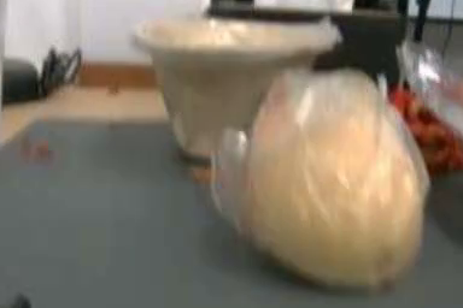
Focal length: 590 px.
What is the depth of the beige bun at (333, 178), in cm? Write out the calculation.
True span ≈ 7.5 cm
Endpoints: (247, 174), (426, 184)
Apparent span = √((426 - 247)² + (184 - 174)²) = 179 px
Depth = focal length · true span / apparent span = 590 · 7.5 / 179 = 24.7 cm
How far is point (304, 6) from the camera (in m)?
0.70
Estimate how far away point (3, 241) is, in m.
0.28
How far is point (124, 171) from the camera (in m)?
0.39
